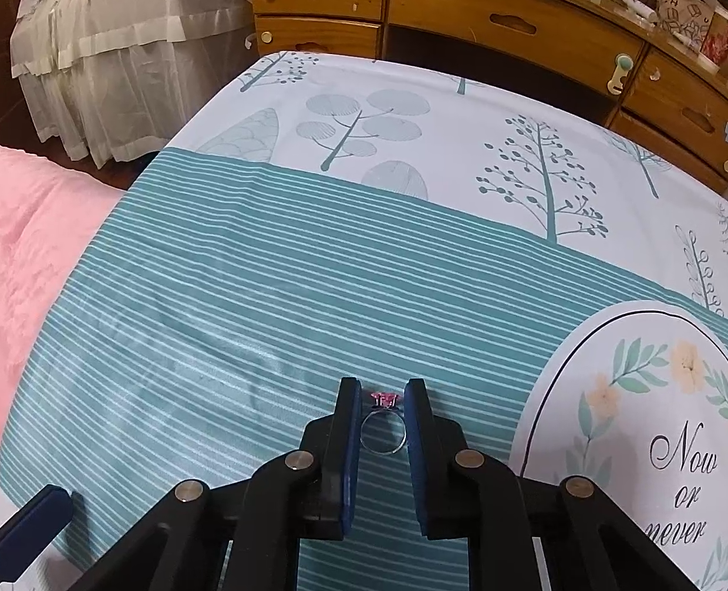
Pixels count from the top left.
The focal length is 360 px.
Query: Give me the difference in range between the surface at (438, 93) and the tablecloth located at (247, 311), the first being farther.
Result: About 93 mm
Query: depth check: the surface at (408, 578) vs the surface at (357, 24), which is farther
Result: The surface at (357, 24)
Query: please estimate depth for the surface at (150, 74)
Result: About 774 mm
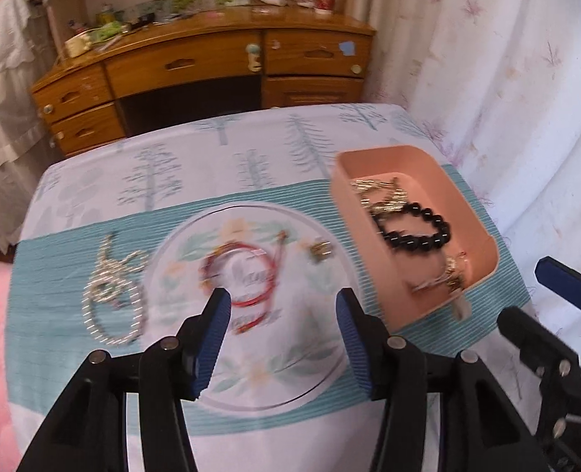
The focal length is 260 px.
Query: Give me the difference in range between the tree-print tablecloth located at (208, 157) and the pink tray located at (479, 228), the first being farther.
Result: About 89 mm
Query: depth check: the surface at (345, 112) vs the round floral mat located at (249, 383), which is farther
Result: The surface at (345, 112)
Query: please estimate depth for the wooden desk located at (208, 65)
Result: About 605 mm
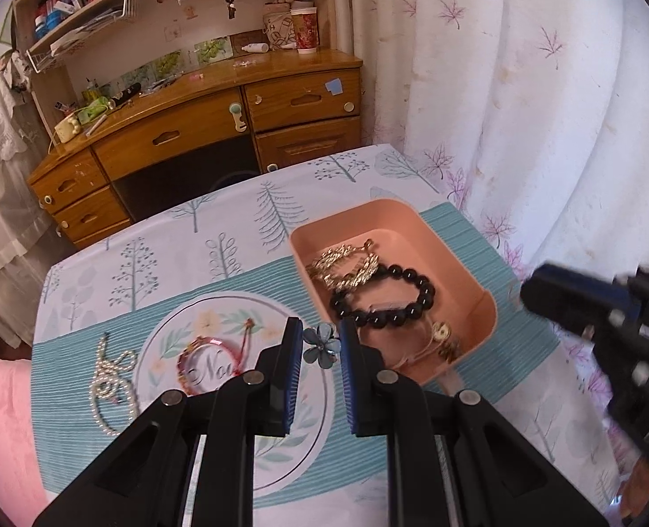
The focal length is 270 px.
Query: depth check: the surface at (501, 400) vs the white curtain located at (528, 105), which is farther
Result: The white curtain located at (528, 105)
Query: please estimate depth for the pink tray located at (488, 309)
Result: About 199 mm
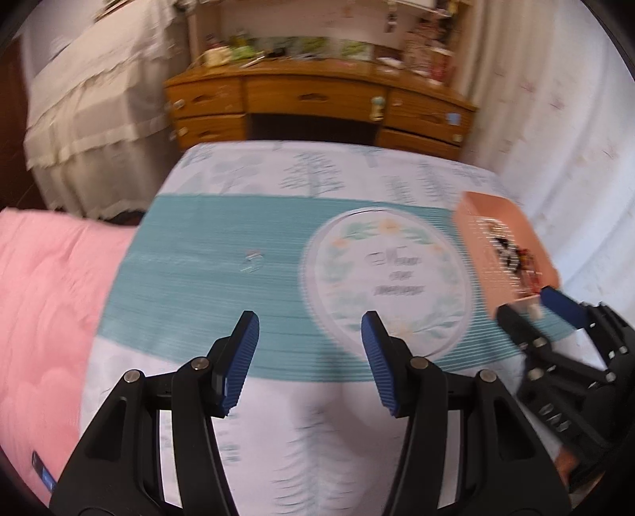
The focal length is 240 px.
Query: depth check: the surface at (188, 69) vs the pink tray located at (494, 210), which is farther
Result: The surface at (188, 69)
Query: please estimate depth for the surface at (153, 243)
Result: About 265 mm
